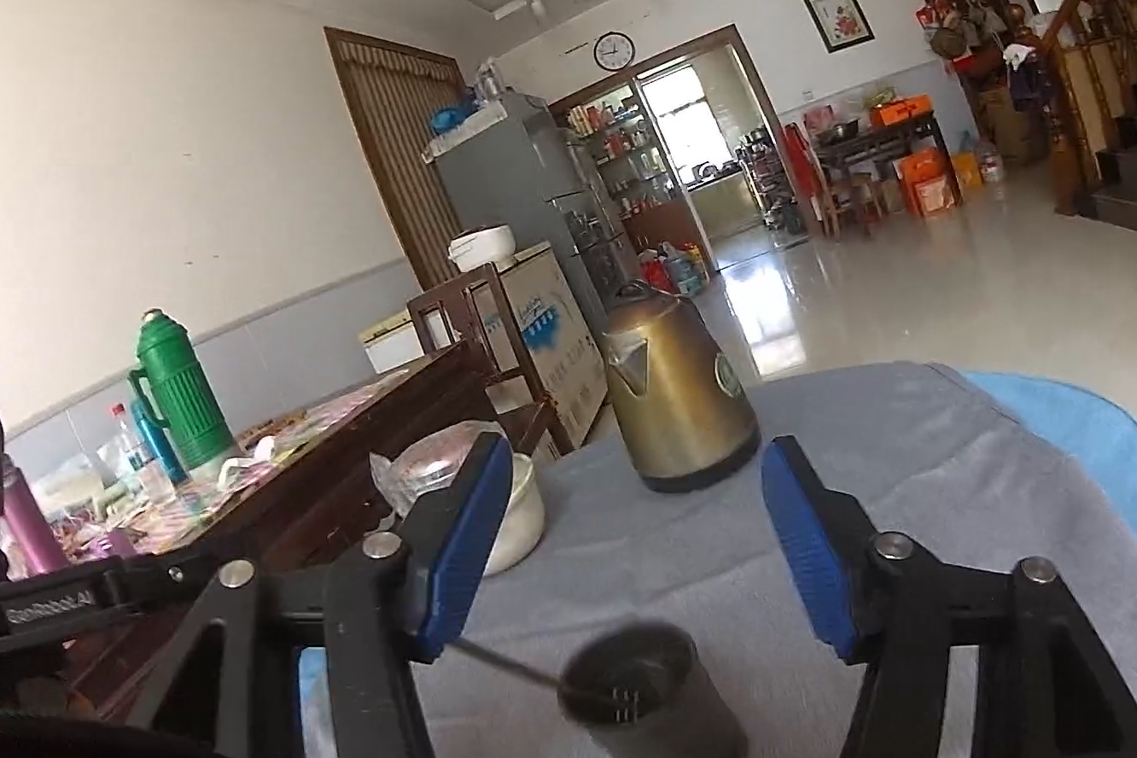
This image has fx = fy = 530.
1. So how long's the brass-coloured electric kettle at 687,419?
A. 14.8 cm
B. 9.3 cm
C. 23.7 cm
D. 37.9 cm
C
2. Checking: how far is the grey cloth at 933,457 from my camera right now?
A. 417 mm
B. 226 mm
A
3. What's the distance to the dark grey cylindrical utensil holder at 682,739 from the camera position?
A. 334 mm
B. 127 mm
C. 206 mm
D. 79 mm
C
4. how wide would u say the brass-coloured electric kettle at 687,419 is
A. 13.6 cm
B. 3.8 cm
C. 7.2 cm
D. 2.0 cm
A
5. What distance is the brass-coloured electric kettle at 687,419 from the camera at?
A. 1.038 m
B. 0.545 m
B
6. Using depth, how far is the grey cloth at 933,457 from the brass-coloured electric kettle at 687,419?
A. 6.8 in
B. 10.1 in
B
